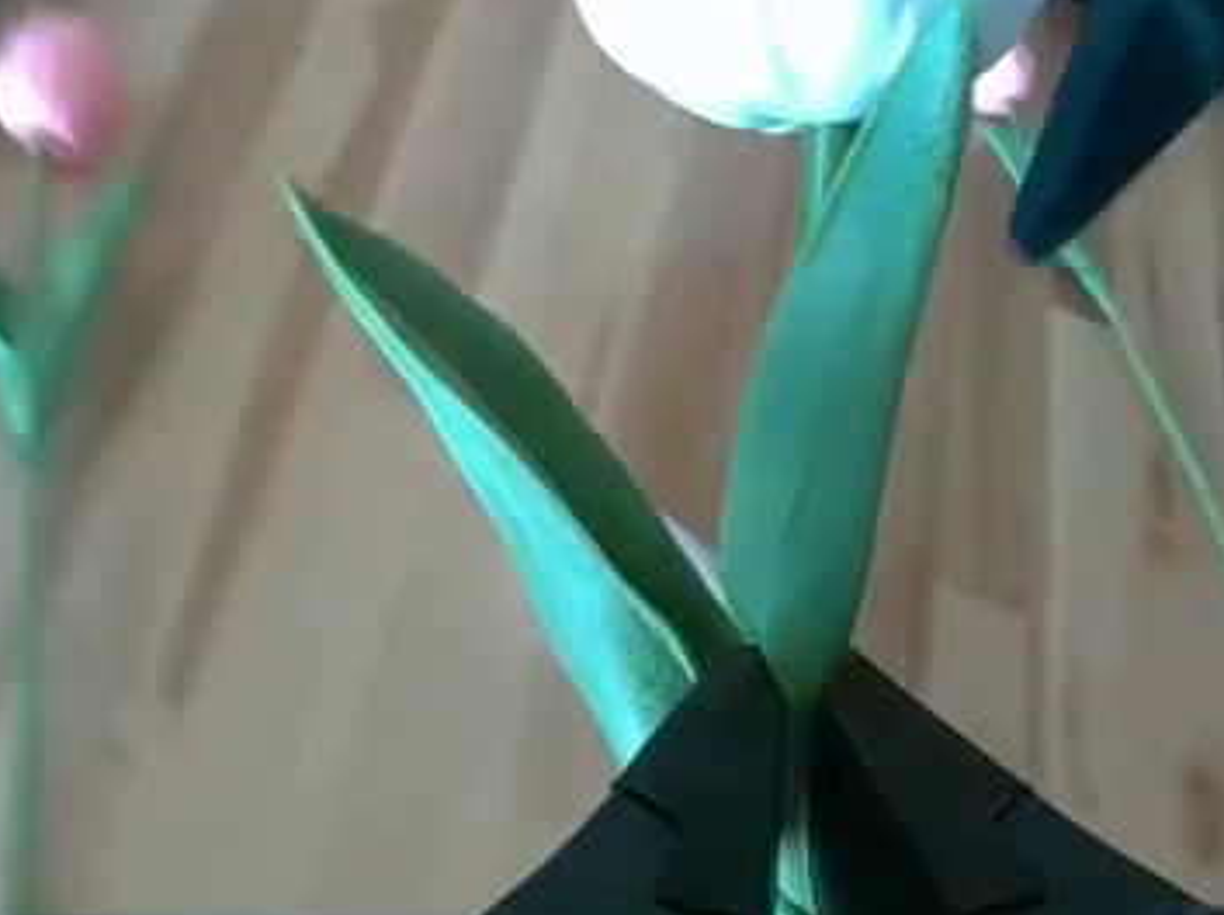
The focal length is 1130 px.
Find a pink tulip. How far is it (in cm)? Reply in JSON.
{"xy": [53, 67], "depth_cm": 34.3}
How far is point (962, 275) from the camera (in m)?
0.463
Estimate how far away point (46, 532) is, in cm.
31.3
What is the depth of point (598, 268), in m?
0.409
